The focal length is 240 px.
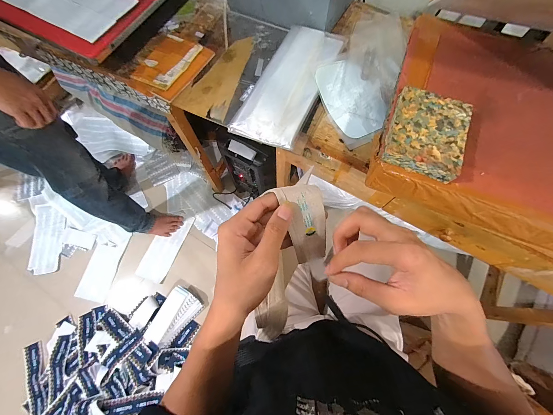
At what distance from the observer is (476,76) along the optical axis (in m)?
0.44

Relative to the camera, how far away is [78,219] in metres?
1.30

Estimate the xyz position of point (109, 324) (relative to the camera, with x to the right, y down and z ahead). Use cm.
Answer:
(-76.0, 53.4, 110.8)

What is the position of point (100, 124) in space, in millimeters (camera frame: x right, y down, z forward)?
(-1090, -513, 1505)

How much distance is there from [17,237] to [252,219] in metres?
1.72

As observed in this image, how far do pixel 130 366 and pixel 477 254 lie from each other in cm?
130.2

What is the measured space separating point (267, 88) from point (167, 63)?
0.26 metres

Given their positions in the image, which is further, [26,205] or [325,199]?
[26,205]

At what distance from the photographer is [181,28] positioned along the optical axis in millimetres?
675

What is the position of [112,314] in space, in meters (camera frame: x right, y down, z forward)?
(-0.761, 0.498, 1.131)

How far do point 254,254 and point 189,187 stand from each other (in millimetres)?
1224

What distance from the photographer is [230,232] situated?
0.755 feet

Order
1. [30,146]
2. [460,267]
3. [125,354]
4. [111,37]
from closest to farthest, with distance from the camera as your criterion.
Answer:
[111,37] < [30,146] < [125,354] < [460,267]

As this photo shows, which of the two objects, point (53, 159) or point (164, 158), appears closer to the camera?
point (53, 159)

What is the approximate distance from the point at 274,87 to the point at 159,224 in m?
0.97

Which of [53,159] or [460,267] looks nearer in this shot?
[53,159]

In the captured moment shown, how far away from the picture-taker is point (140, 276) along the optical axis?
46.98 inches

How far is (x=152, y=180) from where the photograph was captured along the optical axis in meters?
1.38

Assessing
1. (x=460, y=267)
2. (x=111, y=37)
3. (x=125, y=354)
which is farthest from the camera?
(x=460, y=267)

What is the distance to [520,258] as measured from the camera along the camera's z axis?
52.9 cm

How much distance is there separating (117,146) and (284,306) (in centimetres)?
154.4

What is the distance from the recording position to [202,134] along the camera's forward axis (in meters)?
1.35

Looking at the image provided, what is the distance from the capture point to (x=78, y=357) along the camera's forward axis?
3.500ft
